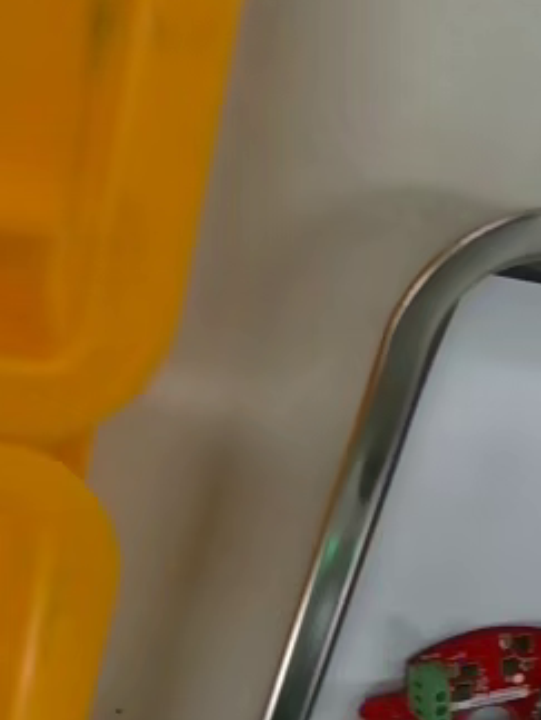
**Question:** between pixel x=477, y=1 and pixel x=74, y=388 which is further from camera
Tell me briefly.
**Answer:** Pixel x=477, y=1, by depth.

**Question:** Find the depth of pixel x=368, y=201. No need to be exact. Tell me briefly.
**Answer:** Looks like 222 mm.

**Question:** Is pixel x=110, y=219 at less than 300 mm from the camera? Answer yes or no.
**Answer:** yes

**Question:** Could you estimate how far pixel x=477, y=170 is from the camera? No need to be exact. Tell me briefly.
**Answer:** 224 mm.

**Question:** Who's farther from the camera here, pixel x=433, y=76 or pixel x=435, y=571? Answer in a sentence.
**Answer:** Pixel x=435, y=571 is deeper.

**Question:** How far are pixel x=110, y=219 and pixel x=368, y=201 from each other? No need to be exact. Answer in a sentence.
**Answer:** My estimate is 93 mm.

